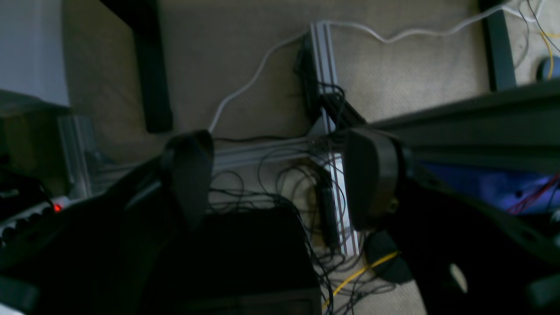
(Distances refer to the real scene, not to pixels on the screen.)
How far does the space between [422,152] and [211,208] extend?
0.724 meters

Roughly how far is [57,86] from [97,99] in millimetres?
125

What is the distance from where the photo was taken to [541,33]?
870 mm

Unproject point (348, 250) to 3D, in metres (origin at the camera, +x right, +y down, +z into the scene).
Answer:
(0.222, 0.312, 0.819)

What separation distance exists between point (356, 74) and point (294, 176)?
41.9 centimetres

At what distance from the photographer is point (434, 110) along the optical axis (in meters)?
0.236

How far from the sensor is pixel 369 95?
0.831 m

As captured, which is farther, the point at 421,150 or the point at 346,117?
the point at 346,117

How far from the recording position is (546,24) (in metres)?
0.869

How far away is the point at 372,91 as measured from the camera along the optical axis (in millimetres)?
831

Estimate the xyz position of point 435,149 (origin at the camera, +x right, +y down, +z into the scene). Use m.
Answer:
(0.154, -0.011, 0.242)

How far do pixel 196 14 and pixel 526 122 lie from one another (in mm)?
933

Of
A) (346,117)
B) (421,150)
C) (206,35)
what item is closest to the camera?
(421,150)

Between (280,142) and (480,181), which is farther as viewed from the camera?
(280,142)

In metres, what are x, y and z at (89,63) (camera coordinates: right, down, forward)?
(-0.669, -0.333, 0.805)

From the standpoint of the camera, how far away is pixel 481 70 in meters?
0.834

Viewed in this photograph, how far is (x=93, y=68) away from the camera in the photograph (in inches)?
31.70

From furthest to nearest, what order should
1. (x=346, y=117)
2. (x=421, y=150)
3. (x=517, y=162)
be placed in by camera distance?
1. (x=346, y=117)
2. (x=421, y=150)
3. (x=517, y=162)

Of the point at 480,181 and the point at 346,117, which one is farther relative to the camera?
the point at 346,117

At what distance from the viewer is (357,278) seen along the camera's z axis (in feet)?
2.810

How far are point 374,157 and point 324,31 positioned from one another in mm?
832

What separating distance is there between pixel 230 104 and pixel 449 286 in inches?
32.39

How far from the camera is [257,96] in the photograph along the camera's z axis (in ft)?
2.693
